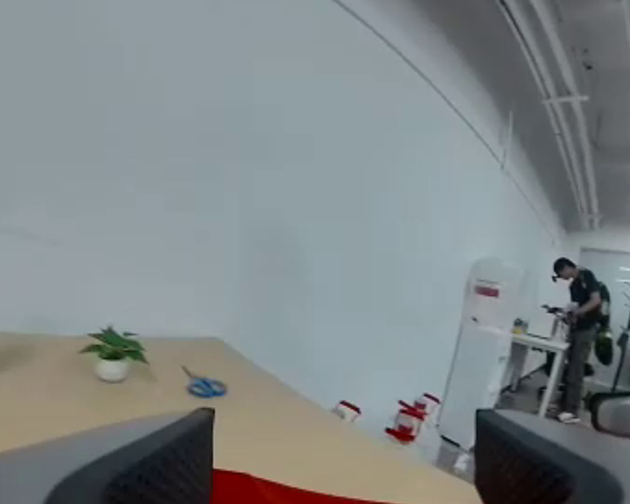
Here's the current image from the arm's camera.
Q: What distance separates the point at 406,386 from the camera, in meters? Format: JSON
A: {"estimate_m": 1.379}
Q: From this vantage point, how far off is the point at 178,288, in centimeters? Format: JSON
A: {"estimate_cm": 76.0}
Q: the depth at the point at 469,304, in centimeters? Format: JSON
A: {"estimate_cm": 165.9}
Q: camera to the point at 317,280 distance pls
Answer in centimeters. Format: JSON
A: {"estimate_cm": 102.5}
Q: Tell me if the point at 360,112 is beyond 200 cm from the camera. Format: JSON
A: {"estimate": false}
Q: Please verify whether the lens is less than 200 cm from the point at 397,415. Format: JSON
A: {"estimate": true}
